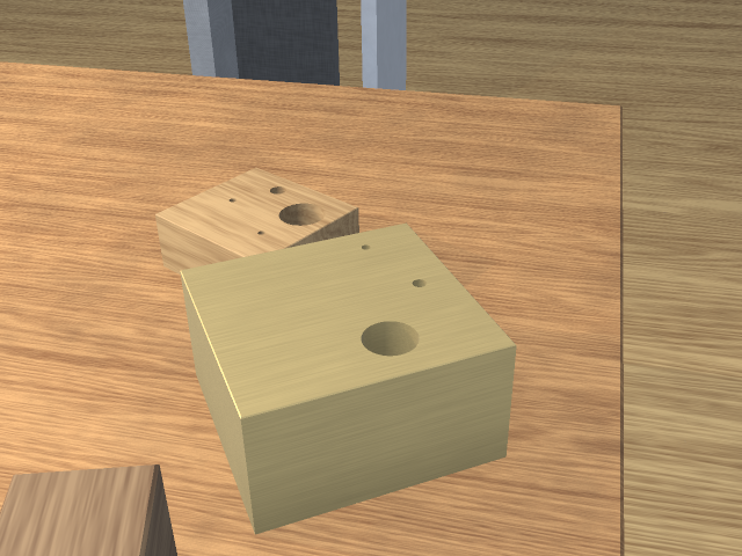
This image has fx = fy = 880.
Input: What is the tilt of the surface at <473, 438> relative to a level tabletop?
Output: 90 deg
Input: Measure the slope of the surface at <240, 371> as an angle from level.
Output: 0 deg
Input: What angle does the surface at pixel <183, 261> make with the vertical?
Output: 0 deg
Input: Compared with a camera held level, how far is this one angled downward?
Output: 33 deg
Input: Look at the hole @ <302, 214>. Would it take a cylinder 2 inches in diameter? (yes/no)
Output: No
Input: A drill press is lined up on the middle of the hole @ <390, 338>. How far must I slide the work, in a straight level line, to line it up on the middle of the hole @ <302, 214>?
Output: 7 inches
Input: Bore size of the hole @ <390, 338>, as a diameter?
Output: 1 inch
